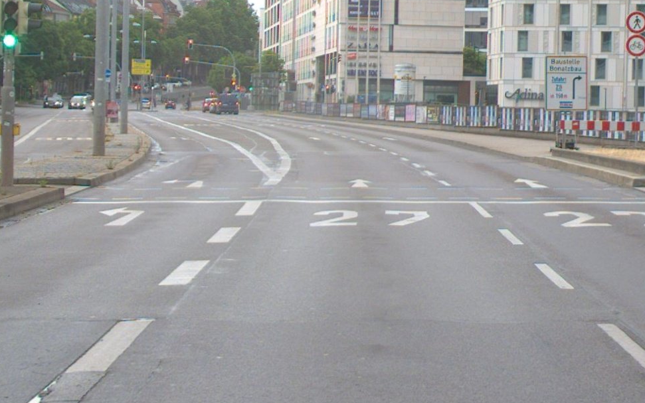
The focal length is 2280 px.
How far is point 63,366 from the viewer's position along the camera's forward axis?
1399 centimetres

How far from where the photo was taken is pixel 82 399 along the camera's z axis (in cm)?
1227

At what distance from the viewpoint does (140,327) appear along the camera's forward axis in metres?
16.2

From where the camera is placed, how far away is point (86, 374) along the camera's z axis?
13354 mm

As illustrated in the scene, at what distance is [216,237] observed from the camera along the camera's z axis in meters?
26.6

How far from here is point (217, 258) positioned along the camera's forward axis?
22.8 metres

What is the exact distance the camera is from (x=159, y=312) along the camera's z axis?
17.2 meters

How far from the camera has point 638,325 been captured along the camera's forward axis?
637 inches

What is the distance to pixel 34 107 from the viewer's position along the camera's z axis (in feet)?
129
